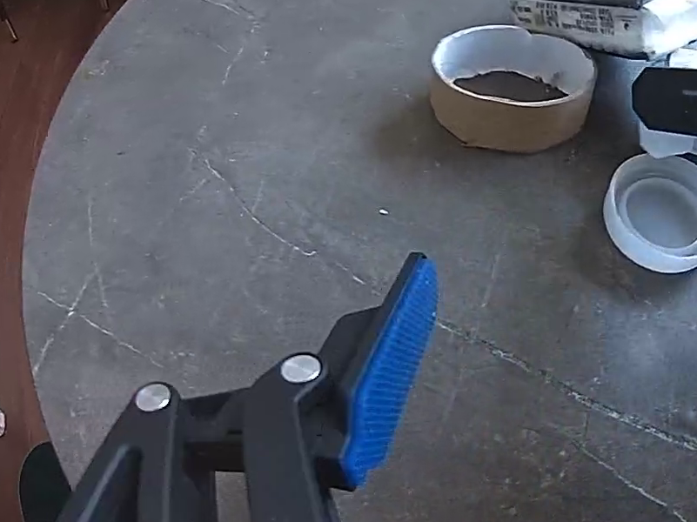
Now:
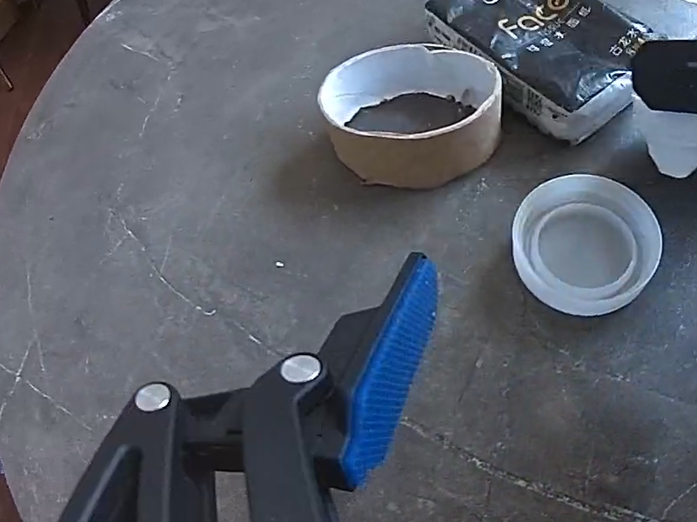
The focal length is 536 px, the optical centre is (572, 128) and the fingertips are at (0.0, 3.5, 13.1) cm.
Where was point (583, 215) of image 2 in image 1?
[661, 188]
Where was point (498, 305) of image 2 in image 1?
[590, 259]
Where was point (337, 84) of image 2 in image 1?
[443, 53]
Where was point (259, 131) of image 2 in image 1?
[353, 90]
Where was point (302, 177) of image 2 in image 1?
[402, 135]
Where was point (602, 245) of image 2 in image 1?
[679, 213]
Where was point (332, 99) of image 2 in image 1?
[439, 66]
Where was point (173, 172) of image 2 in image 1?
[262, 120]
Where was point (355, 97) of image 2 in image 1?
[455, 67]
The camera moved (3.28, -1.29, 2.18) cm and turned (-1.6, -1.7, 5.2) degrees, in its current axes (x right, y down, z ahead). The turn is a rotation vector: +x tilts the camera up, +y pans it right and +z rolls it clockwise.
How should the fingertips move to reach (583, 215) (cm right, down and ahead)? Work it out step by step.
Match in image 1: (661, 188)
Lens distortion: small
With the camera's turn undone = (661, 188) rotated by (1.6, 1.7, -5.2) degrees = (682, 164)
Disparity in x = 682 − 583 = 99 px
Pixels from centre = 682 − 572 = 110 px
Depth = (focal length × move right − pixels from centre × move ahead) ÷ disparity = (536 × 3.28 − 110 × 2.18) ÷ 99 = (1758.08 − 239.8) ÷ 99 = 1518.28 ÷ 99 = 15.3 cm
Right of the camera = (x − centre x) × depth ÷ focal length = (583 − 572) × 15.3 ÷ 536 = 0.3 cm
Down from the camera = (y − centre y) × depth ÷ focal length = (215 − 128) × 15.3 ÷ 536 = 2.5 cm
From the fingertips = (right, down, depth) − fingertips = (0.3, 2.5, 15.3) − (0.0, 3.5, 13.1) = (0.3, -1.0, 2.2) cm
Would closing now pinch that exact spot? no
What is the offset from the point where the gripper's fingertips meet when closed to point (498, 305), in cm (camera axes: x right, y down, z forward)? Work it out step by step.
Match in image 1: (590, 259)
Lens distortion: small
With the camera's turn undone = (590, 259) rotated by (1.6, 1.7, -5.2) degrees = (617, 241)
Disparity in x = 617 − 498 = 119 px
Pixels from centre = 617 − 572 = 45 px
Depth = (focal length × move right − pixels from centre × move ahead) ÷ disparity = (536 × 3.28 − 45 × 2.18) ÷ 119 = (1758.08 − 98.1) ÷ 119 = 1659.98 ÷ 119 = 13.9 cm
Right of the camera ≈ -2.0 cm
Down from the camera ≈ 4.8 cm
From the fingertips = (right, down, depth) − fingertips = (-2.0, 4.8, 13.9) − (0.0, 3.5, 13.1) = (-2.0, 1.3, 0.8) cm
Would closing now pinch that exact spot? maybe
